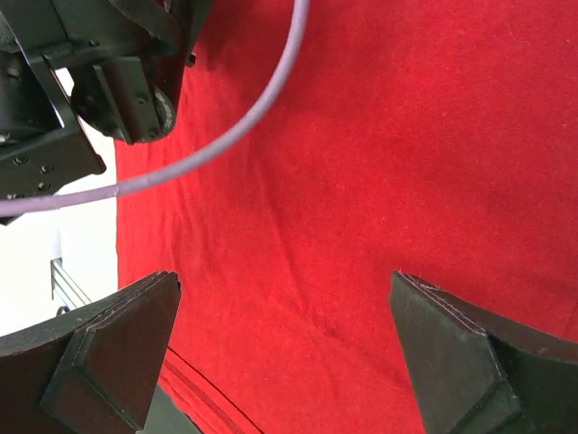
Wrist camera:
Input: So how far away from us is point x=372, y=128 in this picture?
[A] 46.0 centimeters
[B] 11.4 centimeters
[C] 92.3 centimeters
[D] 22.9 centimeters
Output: D
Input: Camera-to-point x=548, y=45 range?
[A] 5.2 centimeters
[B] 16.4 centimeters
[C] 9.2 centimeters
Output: B
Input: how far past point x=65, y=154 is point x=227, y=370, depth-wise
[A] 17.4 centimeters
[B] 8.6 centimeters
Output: A
